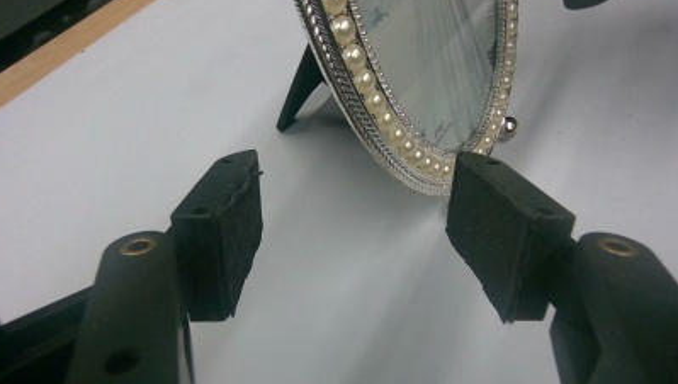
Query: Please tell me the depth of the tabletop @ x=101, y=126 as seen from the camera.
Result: The camera is 24.4 centimetres from the tabletop @ x=101, y=126.
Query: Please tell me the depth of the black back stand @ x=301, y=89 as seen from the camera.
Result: The camera is 20.9 centimetres from the black back stand @ x=301, y=89.
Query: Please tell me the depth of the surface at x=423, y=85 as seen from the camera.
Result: The camera is 14.1 centimetres from the surface at x=423, y=85.
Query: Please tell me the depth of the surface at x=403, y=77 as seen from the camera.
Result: The camera is 13.3 centimetres from the surface at x=403, y=77.
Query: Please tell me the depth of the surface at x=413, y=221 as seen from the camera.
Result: The camera is 17.5 centimetres from the surface at x=413, y=221.
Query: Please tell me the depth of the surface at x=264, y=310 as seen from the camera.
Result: The camera is 15.9 centimetres from the surface at x=264, y=310.
